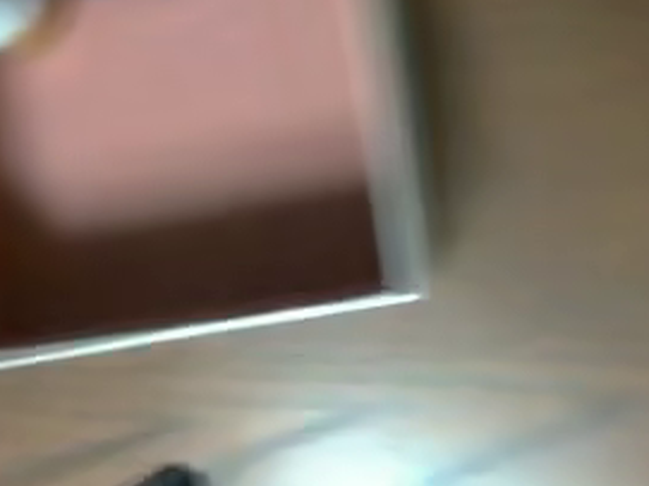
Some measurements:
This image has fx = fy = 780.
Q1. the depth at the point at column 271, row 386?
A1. Estimated at 34.9 cm.

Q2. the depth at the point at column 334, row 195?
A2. Estimated at 33.4 cm.

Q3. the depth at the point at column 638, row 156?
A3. Estimated at 30.6 cm.

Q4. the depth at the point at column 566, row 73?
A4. Estimated at 31.1 cm.

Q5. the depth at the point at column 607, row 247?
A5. Estimated at 31.0 cm.

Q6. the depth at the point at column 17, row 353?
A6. Estimated at 29.0 cm.

